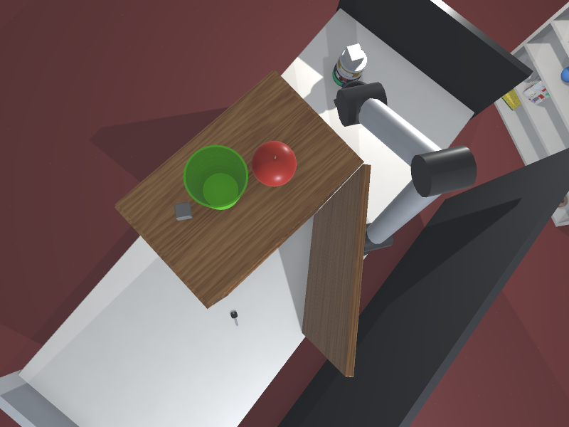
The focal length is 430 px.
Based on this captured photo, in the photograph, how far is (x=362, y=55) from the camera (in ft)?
4.050

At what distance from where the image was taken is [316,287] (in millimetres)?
1062

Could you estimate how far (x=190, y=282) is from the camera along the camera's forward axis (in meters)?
0.675

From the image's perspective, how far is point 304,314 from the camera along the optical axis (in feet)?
4.012

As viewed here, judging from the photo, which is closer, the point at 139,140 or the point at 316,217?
the point at 316,217

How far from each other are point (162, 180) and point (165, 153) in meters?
1.381

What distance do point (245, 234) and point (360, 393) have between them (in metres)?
0.881

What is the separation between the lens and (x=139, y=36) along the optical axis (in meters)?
2.089

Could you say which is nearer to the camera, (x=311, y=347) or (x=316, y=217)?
(x=316, y=217)

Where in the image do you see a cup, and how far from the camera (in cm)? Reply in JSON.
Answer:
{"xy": [215, 176], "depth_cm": 70.0}

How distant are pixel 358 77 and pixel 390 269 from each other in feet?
3.311

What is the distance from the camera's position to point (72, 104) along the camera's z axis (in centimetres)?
201.1

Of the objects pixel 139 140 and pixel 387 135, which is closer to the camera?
pixel 387 135

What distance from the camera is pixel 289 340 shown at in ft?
4.055

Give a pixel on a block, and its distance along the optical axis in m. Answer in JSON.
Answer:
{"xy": [353, 55], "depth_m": 1.232}

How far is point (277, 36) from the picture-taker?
2145 mm

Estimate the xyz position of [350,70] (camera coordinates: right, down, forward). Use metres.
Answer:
(0.194, -0.423, 1.267)

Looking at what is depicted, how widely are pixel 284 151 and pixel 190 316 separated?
74.0 centimetres

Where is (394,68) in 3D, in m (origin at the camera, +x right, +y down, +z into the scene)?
(0.357, -0.470, 1.394)
